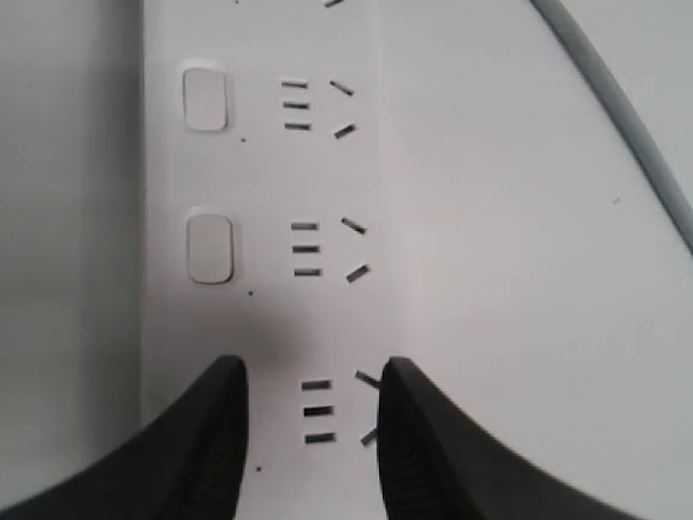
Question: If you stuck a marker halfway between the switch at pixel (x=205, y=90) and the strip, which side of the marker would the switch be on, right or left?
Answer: left

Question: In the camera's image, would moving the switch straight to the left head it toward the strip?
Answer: no

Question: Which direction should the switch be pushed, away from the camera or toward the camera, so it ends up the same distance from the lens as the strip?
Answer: away from the camera

